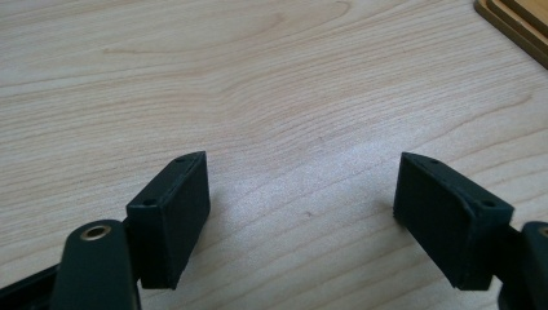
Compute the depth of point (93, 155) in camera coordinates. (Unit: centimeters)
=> 11.6
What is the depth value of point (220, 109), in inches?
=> 5.0
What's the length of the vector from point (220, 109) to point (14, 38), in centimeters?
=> 12.6
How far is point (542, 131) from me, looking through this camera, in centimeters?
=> 12.2
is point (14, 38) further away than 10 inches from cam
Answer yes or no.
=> No
